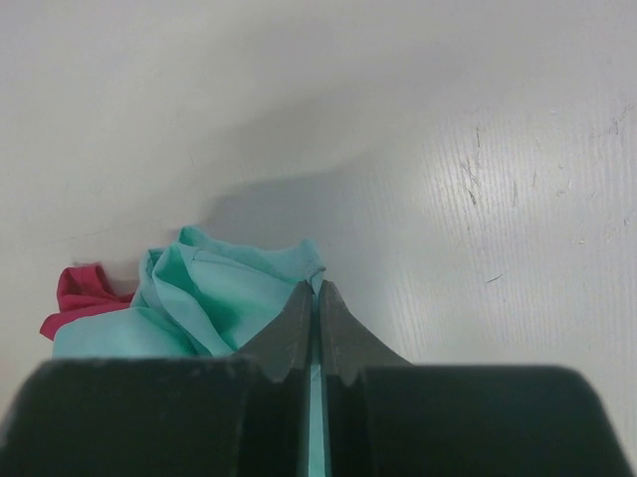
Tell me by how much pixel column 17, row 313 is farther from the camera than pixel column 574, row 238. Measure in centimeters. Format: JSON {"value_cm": 14.3}
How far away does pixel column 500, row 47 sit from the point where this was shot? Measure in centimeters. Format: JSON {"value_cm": 25.9}
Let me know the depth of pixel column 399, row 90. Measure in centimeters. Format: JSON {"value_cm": 28.0}
